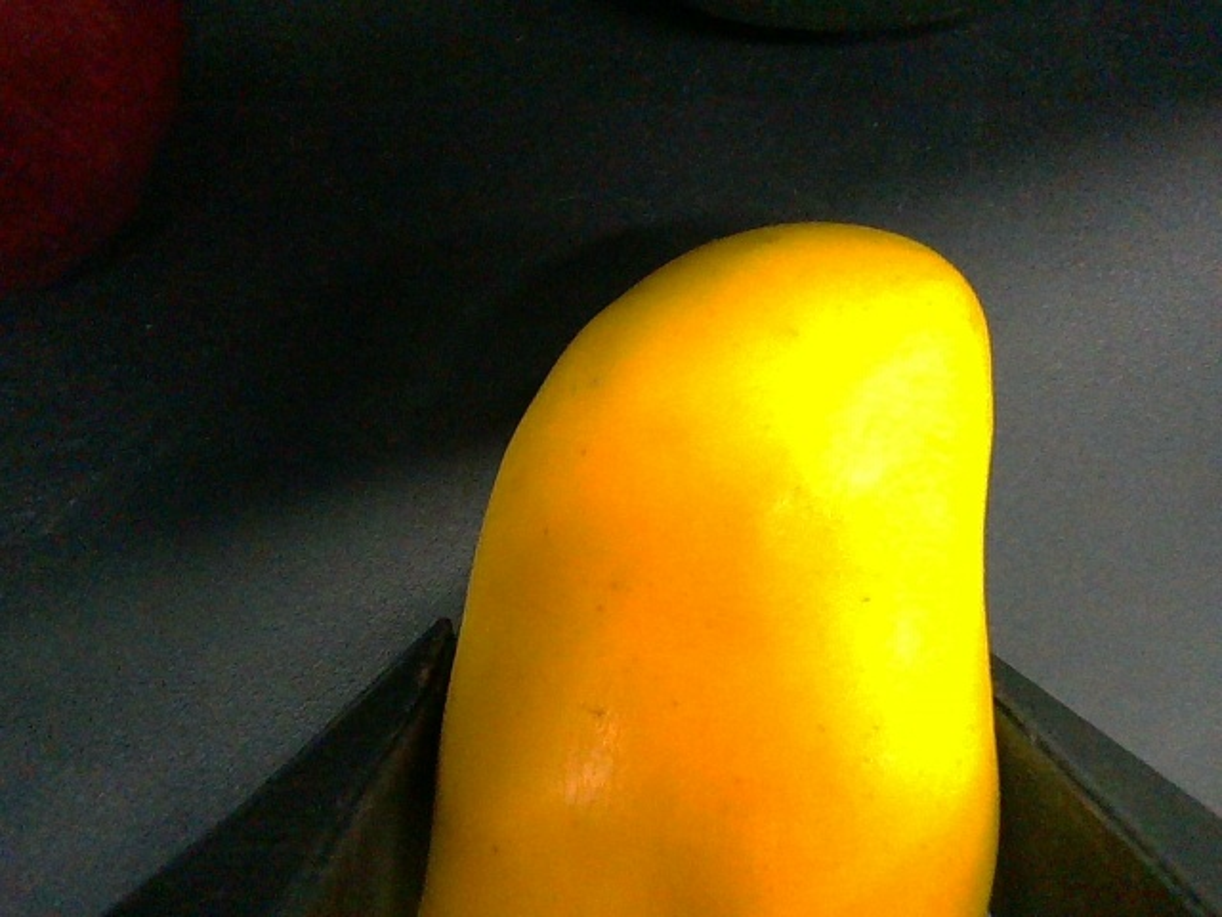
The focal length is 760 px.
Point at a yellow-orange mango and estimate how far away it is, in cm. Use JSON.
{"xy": [745, 612], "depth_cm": 6.7}
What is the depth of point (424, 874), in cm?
8.3
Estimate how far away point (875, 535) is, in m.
0.07
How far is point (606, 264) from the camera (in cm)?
12.1
